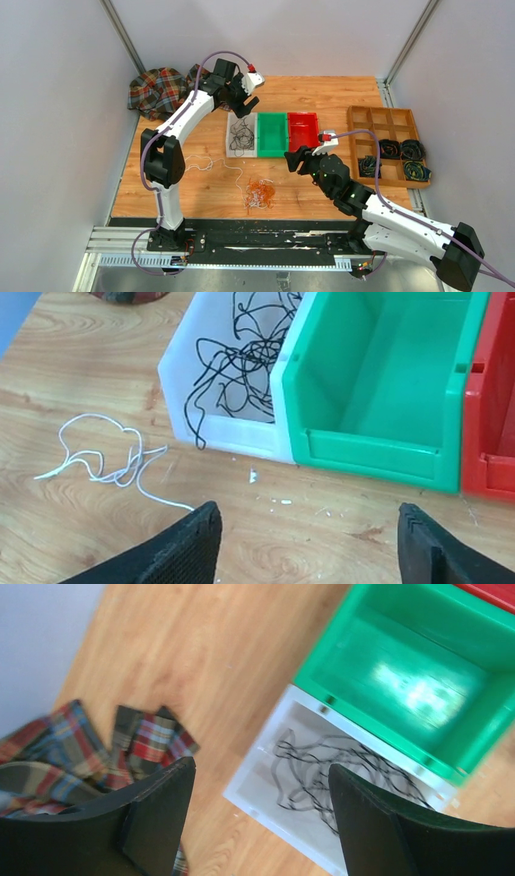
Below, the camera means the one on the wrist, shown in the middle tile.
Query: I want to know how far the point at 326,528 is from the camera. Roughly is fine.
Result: Approx. 14 inches.
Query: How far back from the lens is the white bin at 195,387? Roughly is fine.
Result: Approx. 17 inches.
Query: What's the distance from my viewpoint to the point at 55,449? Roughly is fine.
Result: Approx. 22 inches.
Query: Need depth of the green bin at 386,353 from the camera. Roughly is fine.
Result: Approx. 15 inches.
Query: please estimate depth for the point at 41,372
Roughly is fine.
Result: Approx. 26 inches.
